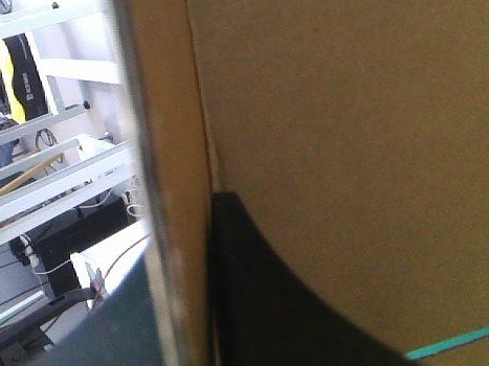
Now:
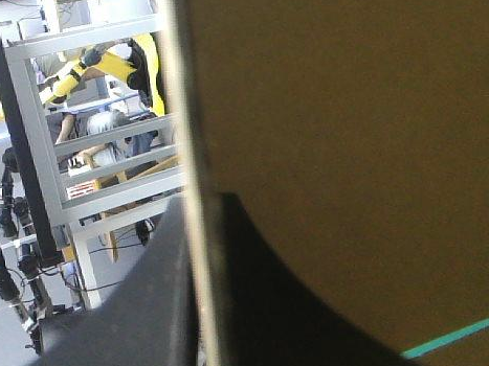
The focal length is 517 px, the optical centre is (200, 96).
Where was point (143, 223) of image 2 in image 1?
[19, 239]
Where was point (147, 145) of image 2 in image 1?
[8, 155]
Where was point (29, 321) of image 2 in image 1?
out of view
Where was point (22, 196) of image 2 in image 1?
out of view
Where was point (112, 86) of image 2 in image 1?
out of view
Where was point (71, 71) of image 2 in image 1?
out of view
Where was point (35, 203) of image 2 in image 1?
out of view
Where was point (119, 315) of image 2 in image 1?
on the gripper
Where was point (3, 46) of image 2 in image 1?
out of view
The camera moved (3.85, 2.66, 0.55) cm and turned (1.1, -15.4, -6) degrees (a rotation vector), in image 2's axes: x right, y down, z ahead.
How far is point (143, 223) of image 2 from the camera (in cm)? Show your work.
Same point in image 1: (19, 239)
Lens distortion: small
With the camera's turn undone = (19, 239) rotated by (-1.1, 15.4, 6) degrees = (151, 230)
Disparity in x = 151 − 143 = 8 px, too small to triangulate
Depth ≈ 284.0 cm
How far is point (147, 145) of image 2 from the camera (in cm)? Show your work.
Same point in image 1: (8, 155)
Lens distortion: small
With the camera's turn undone = (8, 155) rotated by (-1.1, 15.4, 6) degrees = (149, 149)
Disparity in y = 149 − 145 = 4 px, too small to triangulate
Depth ≈ 374.8 cm
